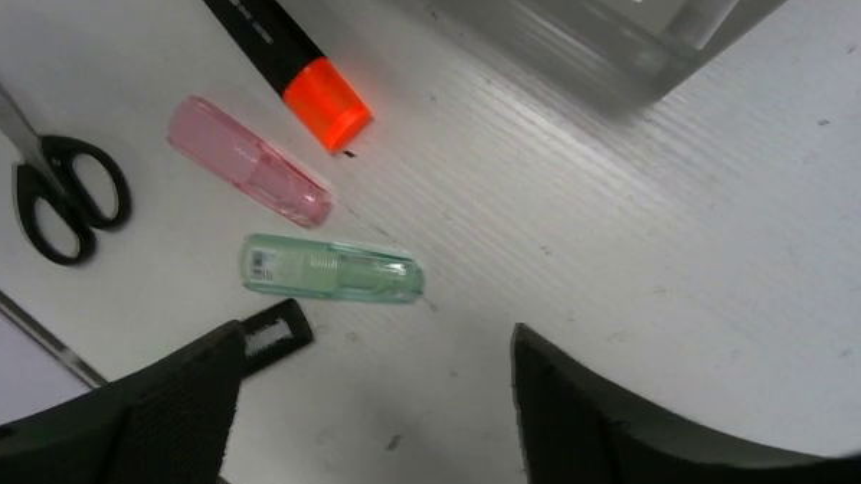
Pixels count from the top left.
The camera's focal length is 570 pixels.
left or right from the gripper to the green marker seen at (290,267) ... Left
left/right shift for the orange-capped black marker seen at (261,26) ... Left by 2.2 inches
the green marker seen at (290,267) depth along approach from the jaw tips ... 3.3 inches
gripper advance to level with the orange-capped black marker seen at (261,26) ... 6.2 inches
